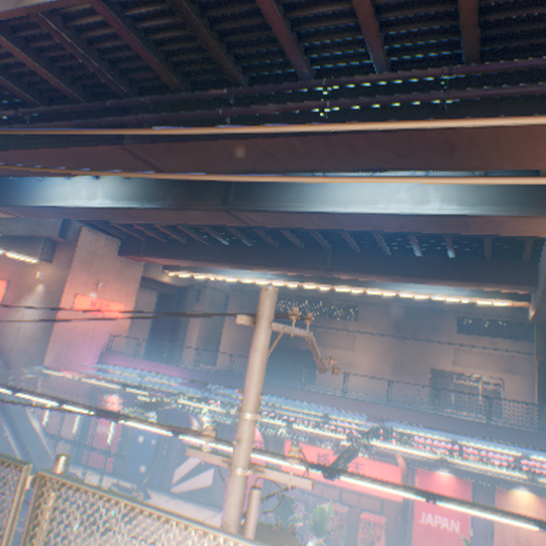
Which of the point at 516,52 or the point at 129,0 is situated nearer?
the point at 516,52

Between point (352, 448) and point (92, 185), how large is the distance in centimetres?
1525

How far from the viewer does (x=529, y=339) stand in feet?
134

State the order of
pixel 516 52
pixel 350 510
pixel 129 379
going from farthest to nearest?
pixel 129 379 > pixel 350 510 > pixel 516 52

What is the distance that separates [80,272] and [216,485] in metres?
15.8

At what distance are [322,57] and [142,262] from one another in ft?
96.3

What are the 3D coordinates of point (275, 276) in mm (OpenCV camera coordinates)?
(254, 101, 34435)

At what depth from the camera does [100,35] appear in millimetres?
10267

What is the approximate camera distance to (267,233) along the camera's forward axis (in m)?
27.1

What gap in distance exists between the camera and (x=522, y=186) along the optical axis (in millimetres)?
12705

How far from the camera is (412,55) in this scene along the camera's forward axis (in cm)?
873

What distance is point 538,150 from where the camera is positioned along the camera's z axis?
8.72 m

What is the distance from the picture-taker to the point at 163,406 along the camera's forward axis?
17219mm

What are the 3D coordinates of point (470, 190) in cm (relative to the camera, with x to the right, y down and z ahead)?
(605, -253, 1333)

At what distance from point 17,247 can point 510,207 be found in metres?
28.1

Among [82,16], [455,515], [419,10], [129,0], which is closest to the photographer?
[419,10]

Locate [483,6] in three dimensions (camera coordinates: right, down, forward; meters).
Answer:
(3.75, -4.74, 7.37)

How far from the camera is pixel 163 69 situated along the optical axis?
1062cm

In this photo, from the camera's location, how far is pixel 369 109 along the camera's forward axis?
30.6 feet

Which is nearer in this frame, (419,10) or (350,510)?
(419,10)

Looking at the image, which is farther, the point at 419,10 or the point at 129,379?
the point at 129,379

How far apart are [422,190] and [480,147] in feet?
16.3

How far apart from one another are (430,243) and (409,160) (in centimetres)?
1420
